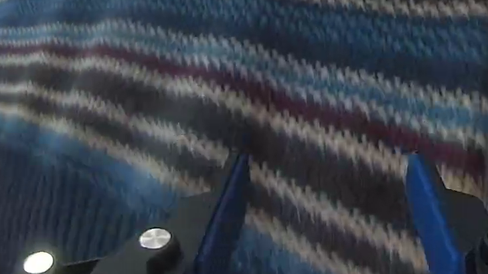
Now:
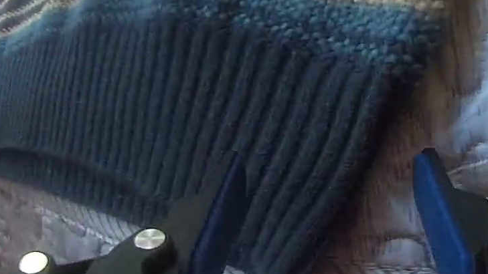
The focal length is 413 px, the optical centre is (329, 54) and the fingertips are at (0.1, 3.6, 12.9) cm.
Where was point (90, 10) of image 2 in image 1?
[66, 158]
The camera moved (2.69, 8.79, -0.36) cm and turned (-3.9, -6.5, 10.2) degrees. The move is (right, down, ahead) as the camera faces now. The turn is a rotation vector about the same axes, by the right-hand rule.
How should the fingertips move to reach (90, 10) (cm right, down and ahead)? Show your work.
Match in image 1: (66, 158)
Lens distortion: too large to triangulate
Depth ≈ 20.1 cm
Right of the camera ≈ -13.3 cm
Down from the camera ≈ -2.5 cm
From the fingertips = (right, down, depth) - fingertips = (-13.3, -2.5, 20.1) - (0.1, 3.6, 12.9) = (-13.4, -6.1, 7.2) cm
Is that point where the fingertips would close? no
